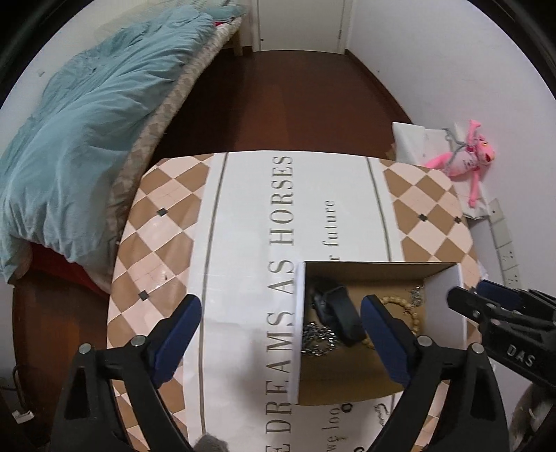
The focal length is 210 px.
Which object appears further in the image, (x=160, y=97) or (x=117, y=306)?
(x=160, y=97)

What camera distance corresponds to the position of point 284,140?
3.079ft

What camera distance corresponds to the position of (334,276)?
0.676ft

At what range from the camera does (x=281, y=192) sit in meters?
0.280

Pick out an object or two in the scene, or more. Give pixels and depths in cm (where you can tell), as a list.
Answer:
- silver chain (318,339)
- open cardboard box (299,334): 14.7 cm
- table (243,223): 26.2 cm
- blue quilt (80,115)
- wooden bead bracelet (410,309)
- black watch (341,316): 16.9 cm

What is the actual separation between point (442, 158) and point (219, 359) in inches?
35.78

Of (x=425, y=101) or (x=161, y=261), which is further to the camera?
(x=425, y=101)

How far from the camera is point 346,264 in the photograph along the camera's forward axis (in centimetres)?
17.5

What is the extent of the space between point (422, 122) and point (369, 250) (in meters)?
1.086

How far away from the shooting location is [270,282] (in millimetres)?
233

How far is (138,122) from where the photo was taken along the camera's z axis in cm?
32.4

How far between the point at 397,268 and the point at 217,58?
7.501 ft

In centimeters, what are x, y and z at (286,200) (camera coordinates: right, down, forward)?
(0.9, -4.7, 27.6)

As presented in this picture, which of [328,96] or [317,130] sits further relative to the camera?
[328,96]

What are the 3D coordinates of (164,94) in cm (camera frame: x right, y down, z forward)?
(-29.3, -36.0, 39.4)

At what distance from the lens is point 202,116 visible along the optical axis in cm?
102.9

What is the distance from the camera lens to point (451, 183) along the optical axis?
29.7 cm

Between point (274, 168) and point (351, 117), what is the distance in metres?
1.024
